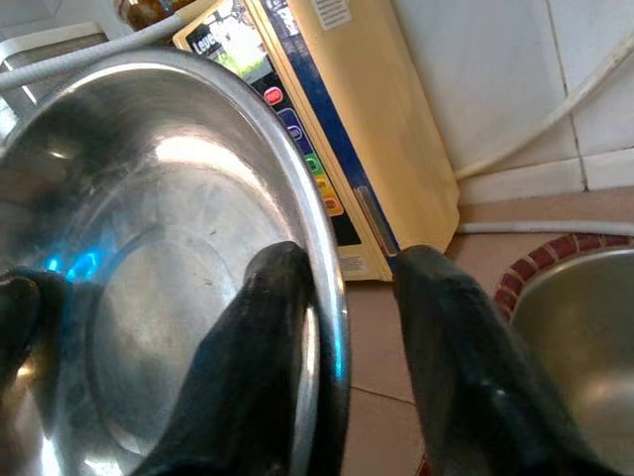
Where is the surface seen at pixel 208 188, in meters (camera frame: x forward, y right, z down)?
(0.135, -0.037, -0.015)

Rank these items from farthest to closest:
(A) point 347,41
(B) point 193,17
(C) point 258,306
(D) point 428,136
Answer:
(D) point 428,136, (B) point 193,17, (A) point 347,41, (C) point 258,306

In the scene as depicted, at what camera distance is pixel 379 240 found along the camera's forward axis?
340mm

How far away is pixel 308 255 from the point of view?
85 millimetres

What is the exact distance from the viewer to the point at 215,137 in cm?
12.9

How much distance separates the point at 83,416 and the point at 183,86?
11.9cm

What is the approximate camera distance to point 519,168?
0.400 metres

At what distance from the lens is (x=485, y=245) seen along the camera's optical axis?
14.86 inches

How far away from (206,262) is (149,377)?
0.145 feet

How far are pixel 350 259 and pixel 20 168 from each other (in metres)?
0.265

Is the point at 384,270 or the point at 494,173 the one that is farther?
the point at 494,173

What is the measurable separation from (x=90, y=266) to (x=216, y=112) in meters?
0.088

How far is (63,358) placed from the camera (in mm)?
148

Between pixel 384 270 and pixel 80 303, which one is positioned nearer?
pixel 80 303

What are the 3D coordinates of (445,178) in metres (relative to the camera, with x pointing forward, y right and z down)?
(0.391, 0.127, -0.055)

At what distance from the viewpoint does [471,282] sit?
0.250ft

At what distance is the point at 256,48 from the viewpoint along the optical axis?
29.7 cm

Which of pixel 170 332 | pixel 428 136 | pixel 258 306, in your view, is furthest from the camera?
pixel 428 136

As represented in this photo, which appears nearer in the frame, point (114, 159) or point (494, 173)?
point (114, 159)

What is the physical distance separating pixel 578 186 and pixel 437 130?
143mm

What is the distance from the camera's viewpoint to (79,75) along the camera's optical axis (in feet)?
0.431

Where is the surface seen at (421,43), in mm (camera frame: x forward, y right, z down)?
(393, 105, -189)

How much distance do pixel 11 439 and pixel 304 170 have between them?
0.143 m
